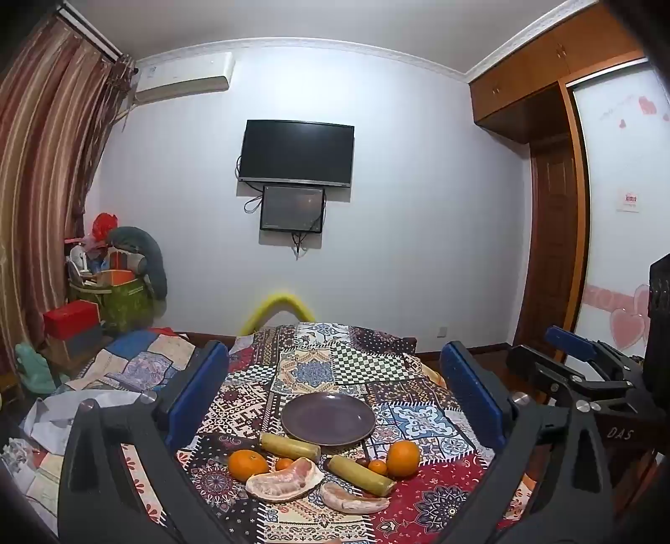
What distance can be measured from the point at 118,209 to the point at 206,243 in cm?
86.6

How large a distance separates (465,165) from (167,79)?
2.434 meters

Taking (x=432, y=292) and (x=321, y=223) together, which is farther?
(x=432, y=292)

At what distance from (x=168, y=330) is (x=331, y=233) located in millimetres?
1150

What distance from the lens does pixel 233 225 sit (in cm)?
159.2

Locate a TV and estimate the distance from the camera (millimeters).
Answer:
(296, 152), 1508 millimeters

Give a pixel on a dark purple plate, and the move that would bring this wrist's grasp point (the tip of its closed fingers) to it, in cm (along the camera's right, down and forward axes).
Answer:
(328, 419), offset (-1.6, 28.2, 35.0)

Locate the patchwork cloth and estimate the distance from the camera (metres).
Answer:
(318,360), 0.767 metres

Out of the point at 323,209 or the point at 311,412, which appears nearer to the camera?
the point at 311,412

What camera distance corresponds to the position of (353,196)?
167.3 centimetres

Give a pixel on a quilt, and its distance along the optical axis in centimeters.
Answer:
[138,360], 76.4 centimeters

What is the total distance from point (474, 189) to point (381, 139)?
0.851 meters

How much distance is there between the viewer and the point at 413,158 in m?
1.688

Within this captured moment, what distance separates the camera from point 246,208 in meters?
1.589

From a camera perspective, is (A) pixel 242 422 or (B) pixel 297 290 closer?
(A) pixel 242 422

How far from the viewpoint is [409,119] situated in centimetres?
164.1

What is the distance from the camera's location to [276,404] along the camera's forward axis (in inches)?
20.21

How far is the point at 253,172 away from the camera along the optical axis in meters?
1.489

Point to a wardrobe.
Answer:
(611,160)

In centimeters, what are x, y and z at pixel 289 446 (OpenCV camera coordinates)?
(-7.9, 30.1, 35.8)

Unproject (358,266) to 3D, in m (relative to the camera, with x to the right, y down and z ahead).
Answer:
(0.153, -0.021, 1.747)

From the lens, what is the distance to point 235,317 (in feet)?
5.492
